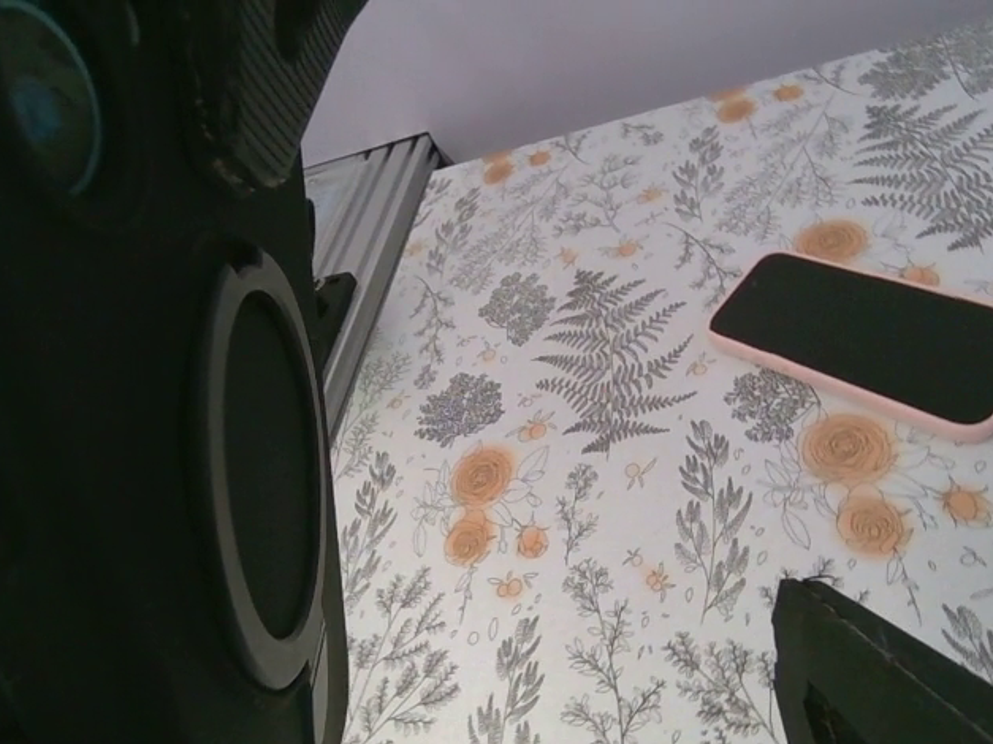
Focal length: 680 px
If this photo were rotated 90 degrees clockwise, would the pink case near (968, 434) end up nearer the top or bottom? Answer: bottom
Bucketing x into two bins where bin 0 is the left half, which does the part of the pink case near (968, 434) fall in, column 0 or column 1? Answer: column 1
From the camera's view, if the gripper moved a little rightward, would the space between it and the phone get smaller or larger? Answer: smaller
